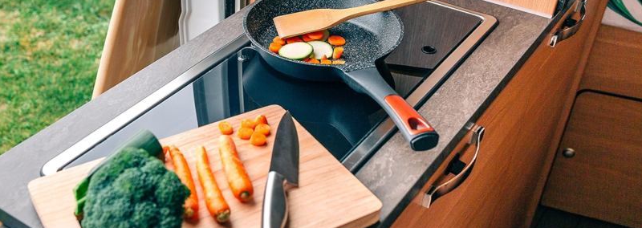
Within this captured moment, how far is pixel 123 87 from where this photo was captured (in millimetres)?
982

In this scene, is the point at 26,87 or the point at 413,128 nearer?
the point at 413,128

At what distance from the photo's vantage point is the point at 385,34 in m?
1.13

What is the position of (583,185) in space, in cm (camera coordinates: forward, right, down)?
(203, 75, 21)

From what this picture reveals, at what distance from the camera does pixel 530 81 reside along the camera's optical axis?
1308 mm

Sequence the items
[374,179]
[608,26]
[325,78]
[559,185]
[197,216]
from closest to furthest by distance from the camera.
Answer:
[197,216] < [374,179] < [325,78] < [608,26] < [559,185]

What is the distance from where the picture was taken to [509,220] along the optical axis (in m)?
1.81

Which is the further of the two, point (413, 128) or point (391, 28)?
point (391, 28)

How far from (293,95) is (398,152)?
19cm

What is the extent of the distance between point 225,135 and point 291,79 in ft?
0.71

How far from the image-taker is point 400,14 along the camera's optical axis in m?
1.25

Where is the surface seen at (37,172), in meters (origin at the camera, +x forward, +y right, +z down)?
(0.81, -0.35, 0.07)

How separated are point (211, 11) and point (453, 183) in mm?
670

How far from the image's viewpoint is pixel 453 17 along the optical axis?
124 cm

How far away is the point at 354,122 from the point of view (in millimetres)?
965

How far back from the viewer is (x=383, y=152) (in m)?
0.91

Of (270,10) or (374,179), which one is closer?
(374,179)

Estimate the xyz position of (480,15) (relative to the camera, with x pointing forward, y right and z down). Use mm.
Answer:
(1255, 285, -177)

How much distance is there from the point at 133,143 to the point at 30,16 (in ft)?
7.46

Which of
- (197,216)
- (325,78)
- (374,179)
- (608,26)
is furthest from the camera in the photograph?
(608,26)

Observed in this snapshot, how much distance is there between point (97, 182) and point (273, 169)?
210mm

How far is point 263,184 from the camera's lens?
0.79m

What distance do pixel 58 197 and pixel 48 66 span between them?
1.93 metres
